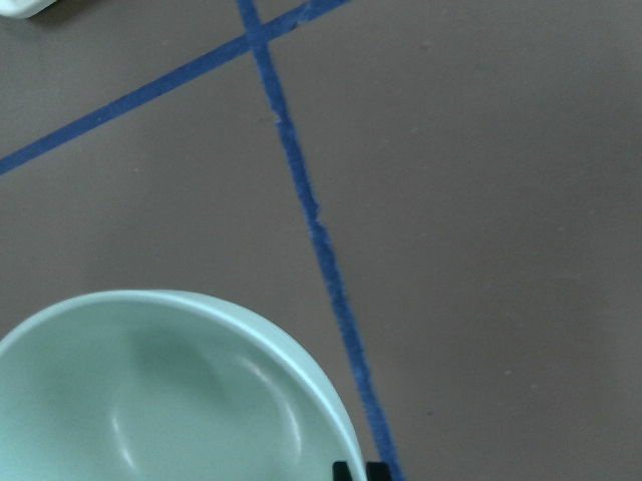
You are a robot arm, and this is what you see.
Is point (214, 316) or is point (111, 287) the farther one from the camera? point (111, 287)
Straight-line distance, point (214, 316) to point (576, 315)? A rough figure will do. 158 millimetres
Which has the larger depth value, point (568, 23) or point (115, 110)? point (115, 110)
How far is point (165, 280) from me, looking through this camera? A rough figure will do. 276 millimetres
